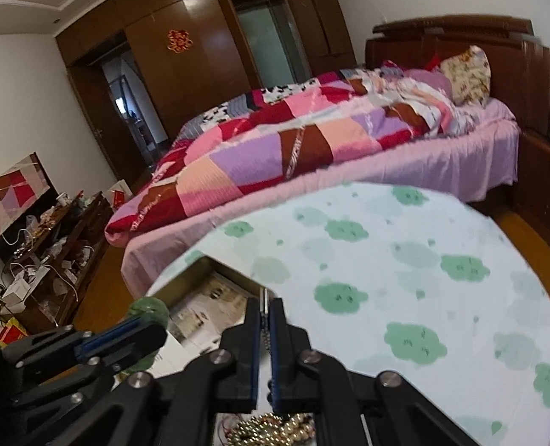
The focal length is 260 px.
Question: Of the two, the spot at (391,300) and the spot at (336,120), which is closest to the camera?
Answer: the spot at (391,300)

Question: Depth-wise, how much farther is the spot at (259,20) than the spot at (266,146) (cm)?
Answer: ~210.1 cm

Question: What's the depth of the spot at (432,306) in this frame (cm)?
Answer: ~24.0 cm

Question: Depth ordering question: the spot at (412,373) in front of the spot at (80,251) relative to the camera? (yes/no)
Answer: yes

